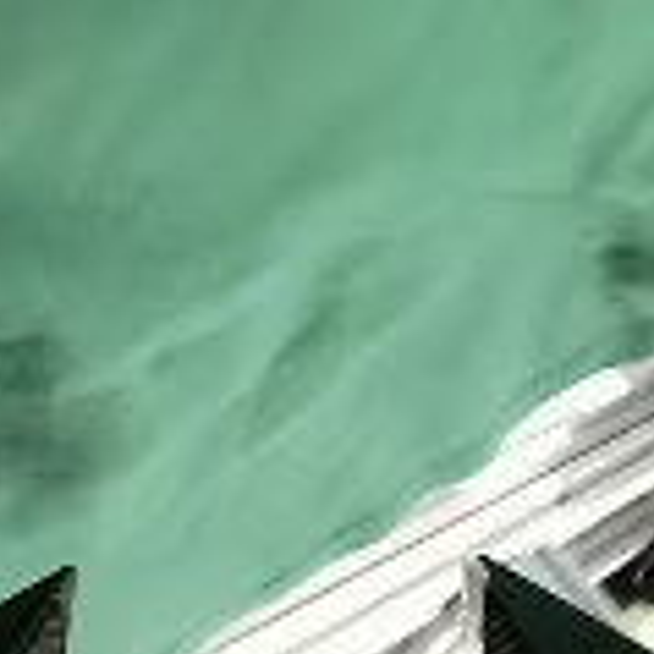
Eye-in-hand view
how far apart the spot at [261, 541] and the spot at [316, 579]
Give it in m. Answer: 0.111
Estimate, in the real 3D scene, the distance from the spot at [156, 618] to the spot at [387, 403]. Give it in m. Answer: 0.068
Report the depth difference of the spot at [387, 403] with respect to the spot at [458, 239]. Give it in m. Answer: 0.045
What is the depth separation between the spot at [436, 255] and the spot at [601, 277], the farther of the two? Give it in m. Answer: 0.077
Next, the distance between the spot at [436, 255] and the spot at [458, 239]. Give it in m. Answer: 0.005
